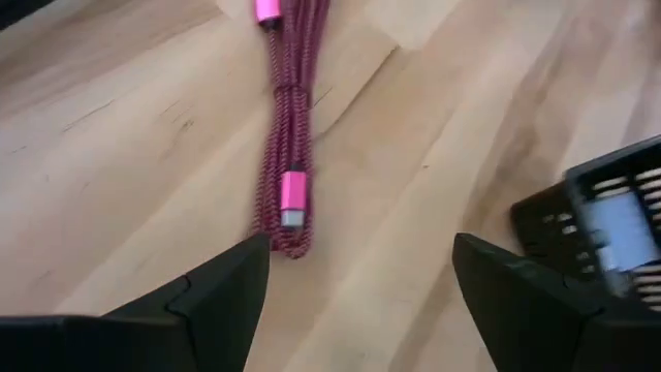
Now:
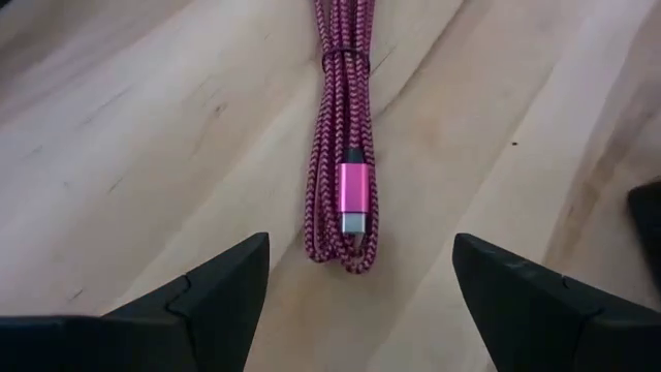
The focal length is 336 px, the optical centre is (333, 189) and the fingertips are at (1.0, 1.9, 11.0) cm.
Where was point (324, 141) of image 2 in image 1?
[273, 154]
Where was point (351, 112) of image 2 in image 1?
[296, 132]
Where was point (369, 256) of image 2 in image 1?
[305, 245]
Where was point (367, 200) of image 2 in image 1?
[305, 201]
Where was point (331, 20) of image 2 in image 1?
[283, 61]
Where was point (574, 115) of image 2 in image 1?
[471, 148]
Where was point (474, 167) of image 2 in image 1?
[394, 183]
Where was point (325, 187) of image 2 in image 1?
[272, 189]
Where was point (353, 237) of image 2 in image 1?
[293, 230]
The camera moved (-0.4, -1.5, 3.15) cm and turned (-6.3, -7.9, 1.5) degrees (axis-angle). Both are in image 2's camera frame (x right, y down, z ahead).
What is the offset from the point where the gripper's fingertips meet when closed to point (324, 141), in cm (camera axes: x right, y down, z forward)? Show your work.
In image 1: (273, 154)
Lens distortion: small
Without the rotation = (273, 154) rotated by (6.3, 7.9, -1.5) degrees = (318, 118)
Shift in y = 118 - 141 = -23 px
Pixels from centre = 118 - 189 = -71 px
Depth = (focal length * move down - pixels from centre * move ahead) / shift = (336 * (-1.5) - (-71) * 3.15) / (-23) = (-504 - (-223.65)) / (-23) = -280.35 / (-23) = 12.2 cm
Right of the camera = (x - centre x) * depth / focal length = (324 - 333) * 12.2 / 336 = -0.3 cm
Down from the camera = (y - centre y) * depth / focal length = (141 - 189) * 12.2 / 336 = -1.7 cm
Offset = (right, down, depth) - fingertips = (-0.3, -1.7, 12.2) - (1.0, 1.9, 11.0) = (-1.3, -3.6, 1.2) cm
Between the fingers? no
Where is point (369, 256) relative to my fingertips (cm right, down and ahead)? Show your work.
In image 1: (305, 245)
Lens distortion: small
Without the rotation = (305, 245) rotated by (6.3, 7.9, -1.5) degrees = (352, 208)
Shift in y = 208 - 256 = -48 px
Pixels from centre = 208 - 189 = 19 px
Depth = (focal length * move down - pixels from centre * move ahead) / shift = (336 * (-1.5) - 19 * 3.15) / (-48) = (-504 - 59.85) / (-48) = -563.85 / (-48) = 11.7 cm
Right of the camera = (x - centre x) * depth / focal length = (369 - 333) * 11.7 / 336 = 1.3 cm
Down from the camera = (y - centre y) * depth / focal length = (256 - 189) * 11.7 / 336 = 2.3 cm
Offset = (right, down, depth) - fingertips = (1.3, 2.3, 11.7) - (1.0, 1.9, 11.0) = (0.3, 0.4, 0.7) cm
Between the fingers? maybe
